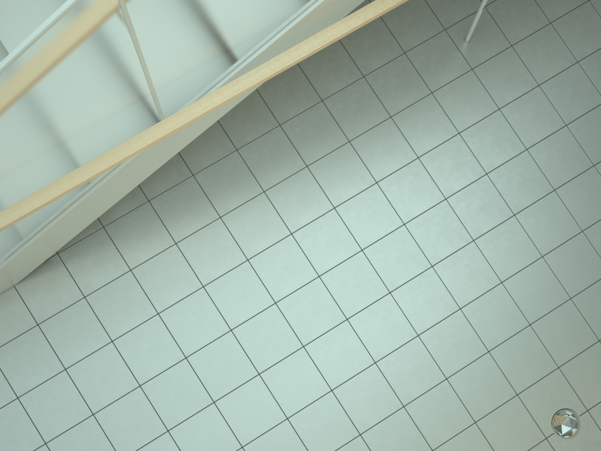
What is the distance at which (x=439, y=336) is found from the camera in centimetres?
377

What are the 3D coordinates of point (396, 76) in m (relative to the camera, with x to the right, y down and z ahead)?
(0.63, -0.93, 4.39)

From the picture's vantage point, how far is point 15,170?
3.03 meters

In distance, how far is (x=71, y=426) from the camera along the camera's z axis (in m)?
3.50

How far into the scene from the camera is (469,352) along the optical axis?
374 centimetres

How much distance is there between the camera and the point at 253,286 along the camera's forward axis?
385cm

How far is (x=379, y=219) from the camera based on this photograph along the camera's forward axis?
4034 millimetres

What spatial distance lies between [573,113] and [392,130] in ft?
3.99

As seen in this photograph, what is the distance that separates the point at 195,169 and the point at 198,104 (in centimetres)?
87

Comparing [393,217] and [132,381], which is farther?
[393,217]

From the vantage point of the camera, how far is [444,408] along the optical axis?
360cm

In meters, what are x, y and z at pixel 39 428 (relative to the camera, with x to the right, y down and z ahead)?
(-1.56, 1.17, 3.49)

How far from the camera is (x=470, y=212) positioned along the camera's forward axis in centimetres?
407

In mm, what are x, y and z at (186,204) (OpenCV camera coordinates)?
(-712, -116, 4026)

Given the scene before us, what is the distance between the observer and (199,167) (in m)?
4.12

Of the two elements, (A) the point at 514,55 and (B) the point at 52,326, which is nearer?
(B) the point at 52,326

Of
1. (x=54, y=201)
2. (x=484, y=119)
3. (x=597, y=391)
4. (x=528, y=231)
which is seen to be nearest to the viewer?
(x=54, y=201)

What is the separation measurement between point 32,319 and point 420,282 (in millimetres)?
2398

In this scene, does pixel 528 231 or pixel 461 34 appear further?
pixel 461 34

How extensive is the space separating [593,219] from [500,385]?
127cm

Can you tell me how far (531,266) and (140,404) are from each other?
8.54ft

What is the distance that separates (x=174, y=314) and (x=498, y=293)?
2039mm

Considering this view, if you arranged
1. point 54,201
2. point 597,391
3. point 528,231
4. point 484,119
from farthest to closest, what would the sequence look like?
point 484,119
point 528,231
point 597,391
point 54,201
